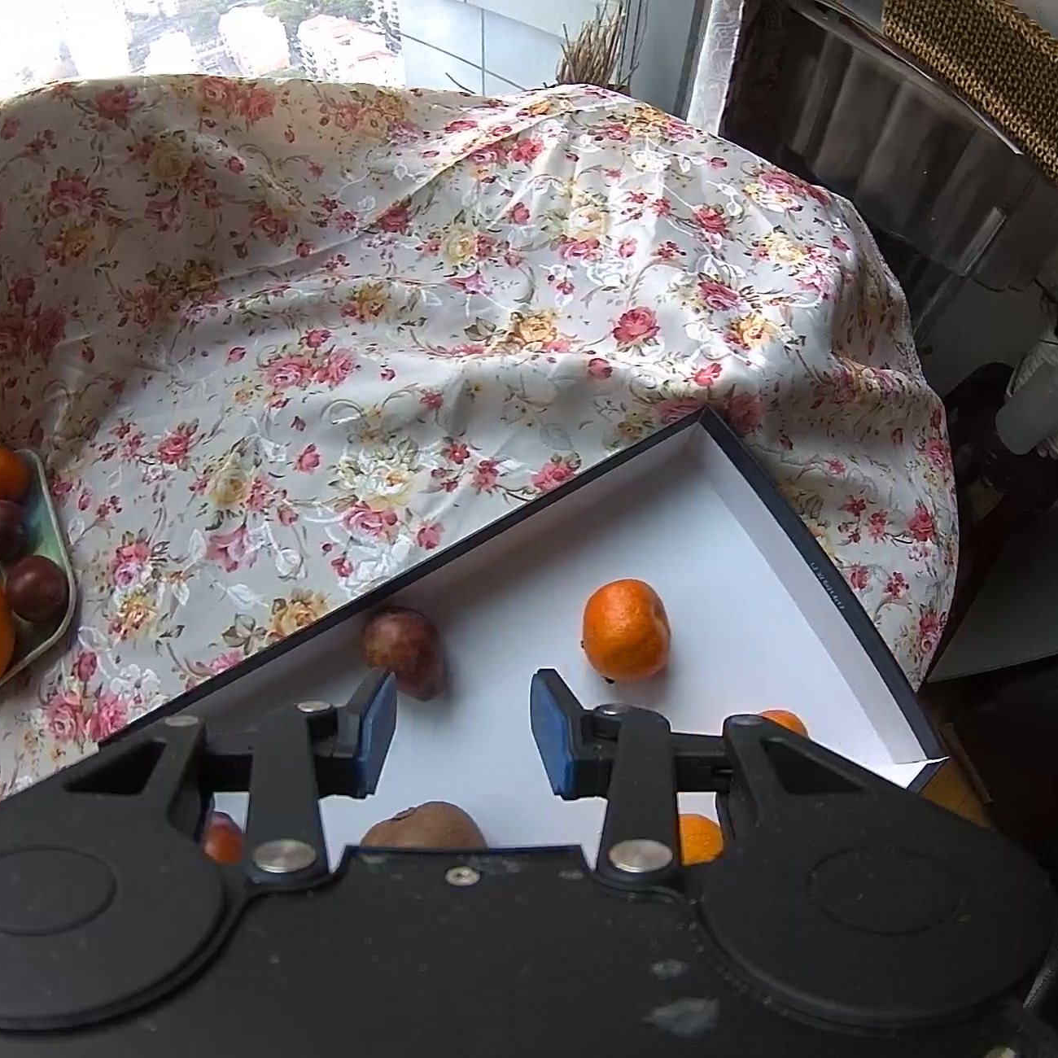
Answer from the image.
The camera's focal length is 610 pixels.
Q: If a vertical crop line were drawn between the plum and the mandarin at column 626, row 629, which side, left or right, should you keep to retain the plum?
1) right
2) left
A: 2)
Q: Reading the image from its top edge downward, does the kiwi come before the plum?
1) yes
2) no
A: 2)
Q: Suppose a robot must pull the white box at column 719, row 522, not push it, so it ends up further off-centre in the image. Which side of the white box at column 719, row 522 should the gripper hold, right or left?
1) right
2) left
A: 1)
Q: In this photo, which edge of the mandarin at column 626, row 629 faces toward the plum: right or left?
1) right
2) left
A: 2)
